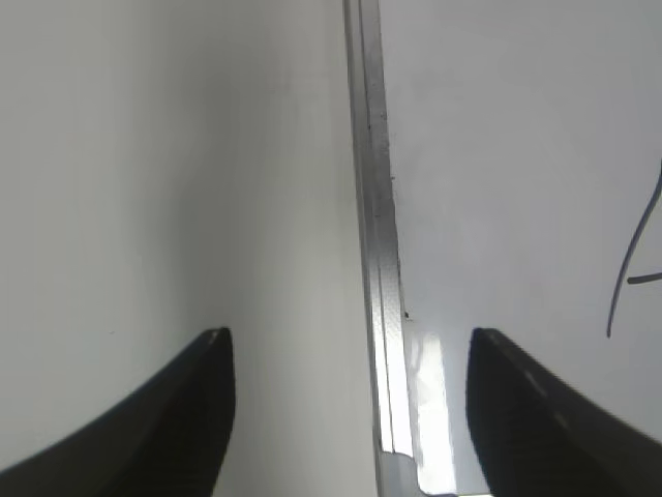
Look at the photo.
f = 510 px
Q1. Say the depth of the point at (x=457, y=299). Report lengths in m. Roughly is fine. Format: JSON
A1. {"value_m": 0.29}

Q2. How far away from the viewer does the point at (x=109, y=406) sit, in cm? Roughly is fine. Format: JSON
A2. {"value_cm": 30}

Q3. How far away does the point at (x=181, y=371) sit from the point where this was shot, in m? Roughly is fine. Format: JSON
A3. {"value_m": 0.10}

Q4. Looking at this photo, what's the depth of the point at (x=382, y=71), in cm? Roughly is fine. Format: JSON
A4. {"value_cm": 30}

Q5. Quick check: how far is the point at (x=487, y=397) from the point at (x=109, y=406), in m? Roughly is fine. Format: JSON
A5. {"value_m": 0.26}

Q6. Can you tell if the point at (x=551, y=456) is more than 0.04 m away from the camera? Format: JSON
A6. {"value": true}

